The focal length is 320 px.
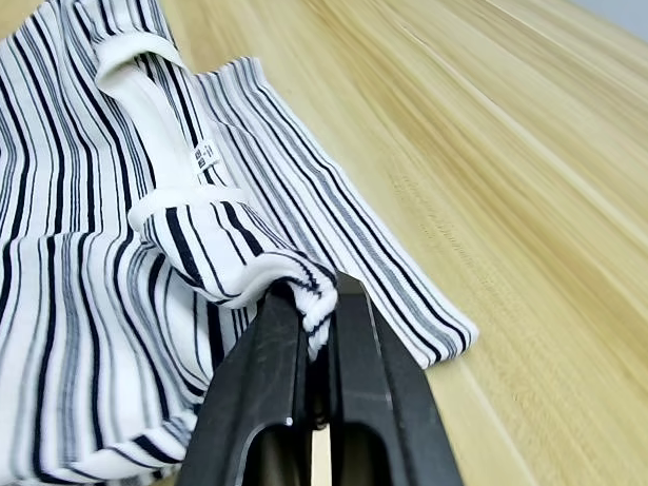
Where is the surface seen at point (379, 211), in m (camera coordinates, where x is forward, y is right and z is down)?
(0.232, 0.040, -0.023)

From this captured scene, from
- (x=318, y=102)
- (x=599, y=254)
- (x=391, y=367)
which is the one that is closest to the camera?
(x=391, y=367)

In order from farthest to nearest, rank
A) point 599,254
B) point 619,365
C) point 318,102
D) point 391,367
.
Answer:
point 318,102 → point 599,254 → point 619,365 → point 391,367

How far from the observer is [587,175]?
296 mm

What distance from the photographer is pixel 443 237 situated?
225 mm

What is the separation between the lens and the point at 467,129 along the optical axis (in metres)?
0.323

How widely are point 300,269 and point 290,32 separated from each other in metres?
0.425

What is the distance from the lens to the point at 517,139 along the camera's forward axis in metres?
0.319

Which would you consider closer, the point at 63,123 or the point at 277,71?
the point at 63,123

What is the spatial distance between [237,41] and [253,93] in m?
0.112

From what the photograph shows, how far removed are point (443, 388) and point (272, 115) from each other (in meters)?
0.251

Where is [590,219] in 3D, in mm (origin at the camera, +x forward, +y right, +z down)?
(259, 215, -19)

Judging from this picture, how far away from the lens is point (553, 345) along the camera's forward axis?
0.181 meters

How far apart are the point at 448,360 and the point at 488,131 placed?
0.254m

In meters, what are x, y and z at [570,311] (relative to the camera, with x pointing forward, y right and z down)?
(0.199, 0.155, 0.043)

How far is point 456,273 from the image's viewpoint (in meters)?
0.206

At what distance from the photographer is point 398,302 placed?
178 mm

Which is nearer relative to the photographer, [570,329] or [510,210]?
[570,329]

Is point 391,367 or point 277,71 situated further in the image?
point 277,71

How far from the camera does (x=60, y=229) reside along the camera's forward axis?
0.177 meters

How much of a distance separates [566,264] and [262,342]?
0.245m

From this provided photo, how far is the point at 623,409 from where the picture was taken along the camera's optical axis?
6.38 inches

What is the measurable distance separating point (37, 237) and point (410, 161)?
26.0cm
